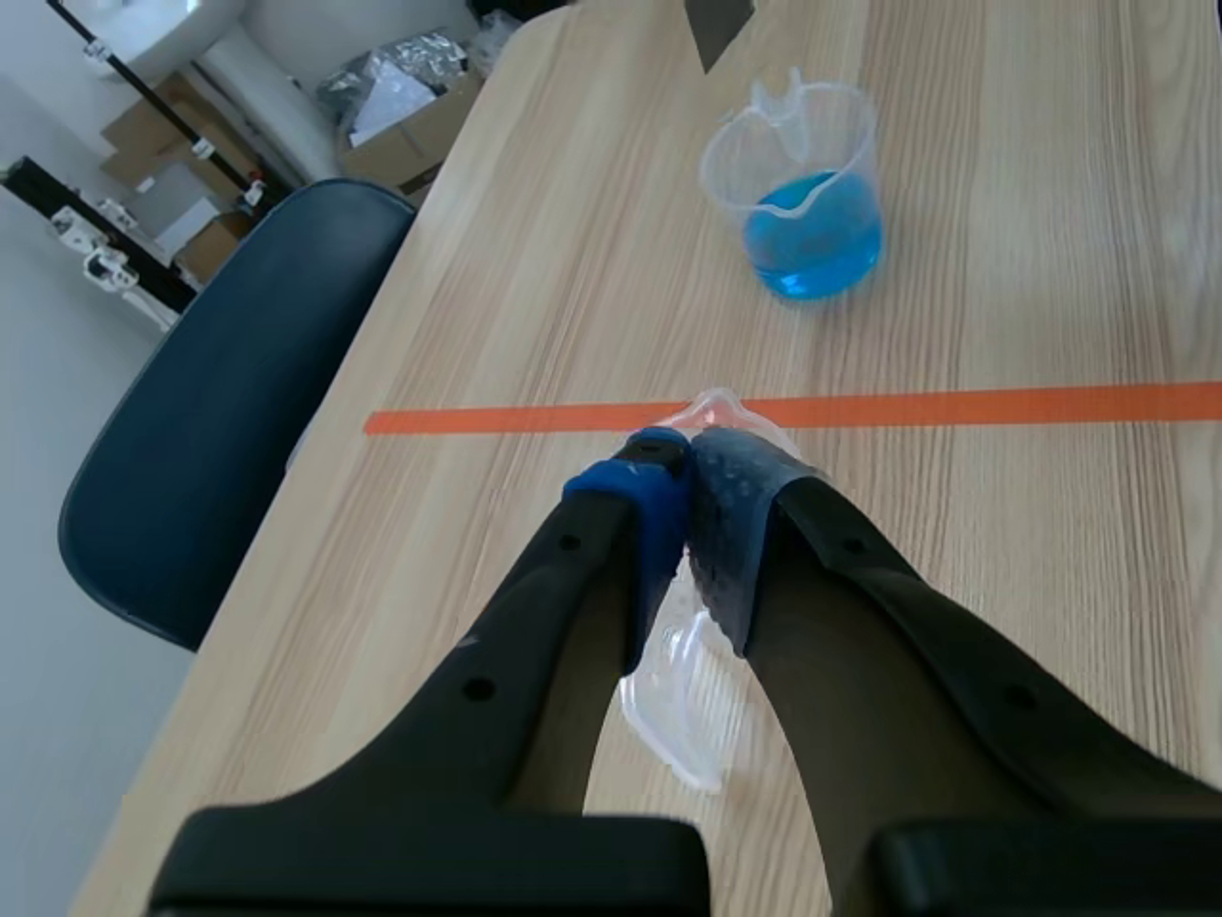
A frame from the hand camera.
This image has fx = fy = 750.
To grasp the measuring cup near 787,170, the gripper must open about 8.9cm.
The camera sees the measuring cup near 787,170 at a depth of 44.8cm.
